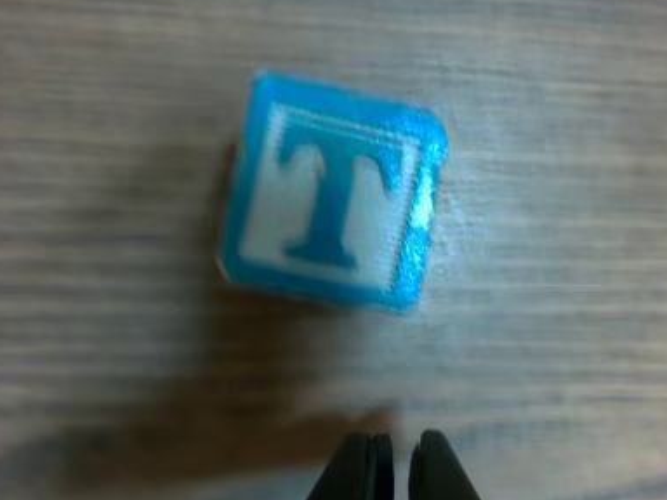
Q1. For my lab report, what is the width of the blue-topped cube, in mm? A rough figure will do. Number only.
A1. 29

Q2. i need the depth for the blue-topped cube
[mm] A rough figure will do. Number only.
A2. 82

